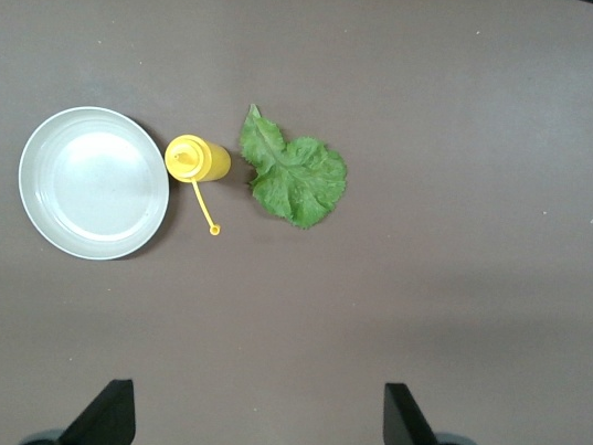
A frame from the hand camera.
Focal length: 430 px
Operator: In a list sorted by decreasing x-coordinate, would an object exactly at the image centre come before or after the yellow squeeze bottle at pixel (196, 160)?
Robot: before
Operator: If x increases rightward in the image, is the image x of the green lettuce leaf minus the image x of the yellow squeeze bottle at pixel (196, 160) positive or negative?
Robot: positive
